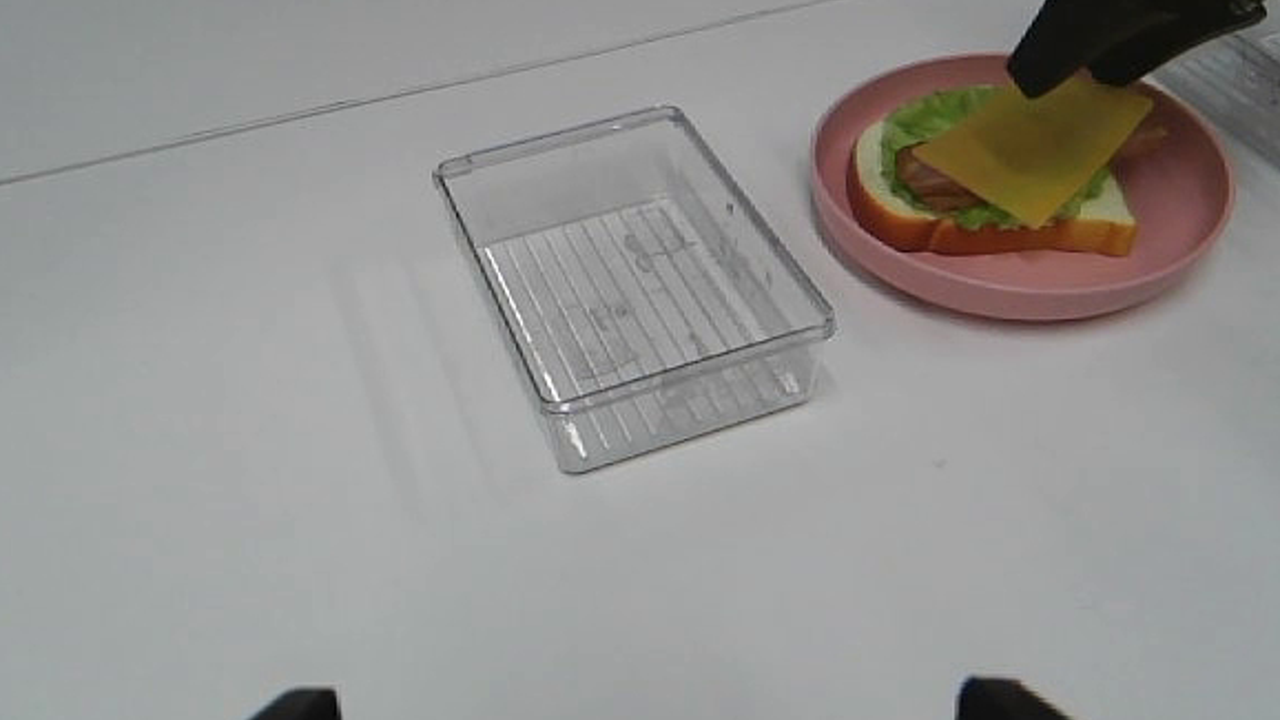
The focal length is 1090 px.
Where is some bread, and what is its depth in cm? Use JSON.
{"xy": [1103, 227], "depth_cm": 54.0}
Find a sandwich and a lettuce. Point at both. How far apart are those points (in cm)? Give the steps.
Sandwich: pixel (1059, 200), depth ≈ 53.8 cm
Lettuce: pixel (937, 111), depth ≈ 59.6 cm
Offset across the image ≈ 7.6 cm
Depth offset = 59.6 − 53.8 = 5.8 cm
Total distance = √(offset across the image² + depth offset²) = √(7.6² + 5.8²) = 9.6 cm
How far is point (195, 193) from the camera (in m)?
0.625
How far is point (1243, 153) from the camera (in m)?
0.611
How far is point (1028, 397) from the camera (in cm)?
49.5
